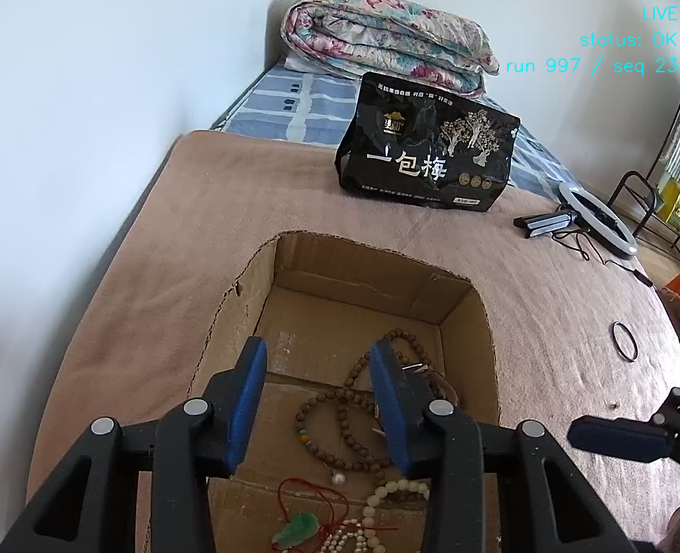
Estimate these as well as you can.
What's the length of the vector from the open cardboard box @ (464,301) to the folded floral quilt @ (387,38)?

They're about 928 millimeters apart.

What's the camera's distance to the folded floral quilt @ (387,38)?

About 779 millimeters.

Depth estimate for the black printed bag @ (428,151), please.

The black printed bag @ (428,151) sits about 355 millimeters away.

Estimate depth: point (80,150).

It's about 188 millimeters away.

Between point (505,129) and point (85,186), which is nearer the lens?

That's point (85,186).

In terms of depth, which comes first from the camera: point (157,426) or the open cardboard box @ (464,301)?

Point (157,426) sits closer.

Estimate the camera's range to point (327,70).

It's 846 millimeters away.

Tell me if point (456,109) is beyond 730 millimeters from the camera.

no

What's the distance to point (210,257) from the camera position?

Maybe 275 millimeters.

